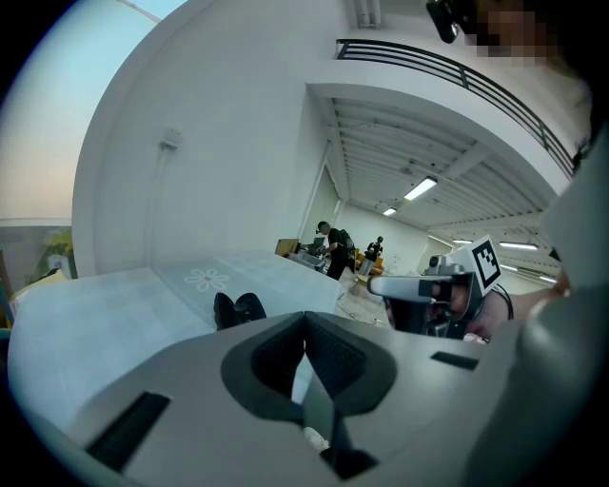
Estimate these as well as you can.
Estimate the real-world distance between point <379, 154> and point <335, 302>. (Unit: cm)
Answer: 253.9 cm.
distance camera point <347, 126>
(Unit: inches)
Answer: 68.2 in.
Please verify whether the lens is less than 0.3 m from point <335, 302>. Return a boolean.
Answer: False
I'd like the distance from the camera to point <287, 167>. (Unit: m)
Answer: 1.352 m.
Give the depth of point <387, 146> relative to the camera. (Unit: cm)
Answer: 172.1 cm.
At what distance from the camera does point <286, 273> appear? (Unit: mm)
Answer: 728 mm.
